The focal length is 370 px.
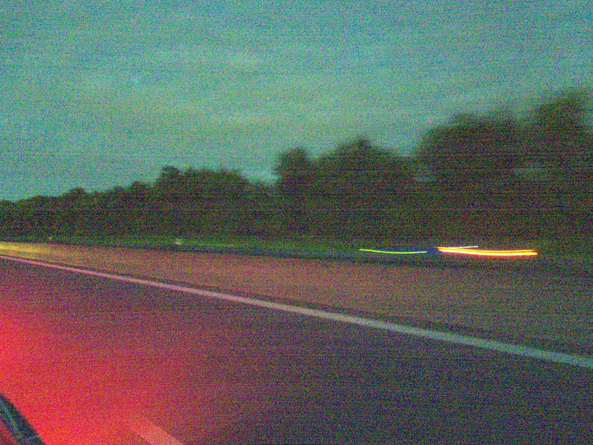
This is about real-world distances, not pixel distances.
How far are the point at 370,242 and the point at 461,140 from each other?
1103 cm

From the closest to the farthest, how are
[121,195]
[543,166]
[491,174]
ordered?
[543,166] < [491,174] < [121,195]

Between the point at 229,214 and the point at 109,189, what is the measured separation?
36.0 m

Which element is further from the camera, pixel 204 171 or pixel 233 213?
pixel 204 171

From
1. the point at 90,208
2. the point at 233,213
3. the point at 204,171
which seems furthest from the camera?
the point at 90,208

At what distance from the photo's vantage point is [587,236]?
23769mm

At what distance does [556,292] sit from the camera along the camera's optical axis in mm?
4614

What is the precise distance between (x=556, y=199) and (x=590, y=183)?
220 centimetres

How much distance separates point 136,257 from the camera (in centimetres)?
1188

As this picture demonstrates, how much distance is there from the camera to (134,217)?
2481 inches

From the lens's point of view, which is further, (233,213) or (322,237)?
(233,213)

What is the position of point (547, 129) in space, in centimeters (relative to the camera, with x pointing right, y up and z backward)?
(1642, 587, -2417)

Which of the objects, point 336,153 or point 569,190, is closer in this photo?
point 569,190

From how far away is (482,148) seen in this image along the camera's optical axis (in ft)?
90.0

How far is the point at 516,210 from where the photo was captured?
1044 inches

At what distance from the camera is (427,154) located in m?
28.3

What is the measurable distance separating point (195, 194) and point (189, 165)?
232 inches

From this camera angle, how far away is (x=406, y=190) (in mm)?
33226

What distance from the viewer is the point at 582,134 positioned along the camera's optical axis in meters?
23.7

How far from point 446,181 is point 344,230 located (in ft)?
32.8

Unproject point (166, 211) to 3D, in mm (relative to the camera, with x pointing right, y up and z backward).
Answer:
(-19507, 1646, -55573)

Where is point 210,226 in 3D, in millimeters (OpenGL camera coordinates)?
(-11422, -567, -49069)

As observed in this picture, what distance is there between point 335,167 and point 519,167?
14.8 metres
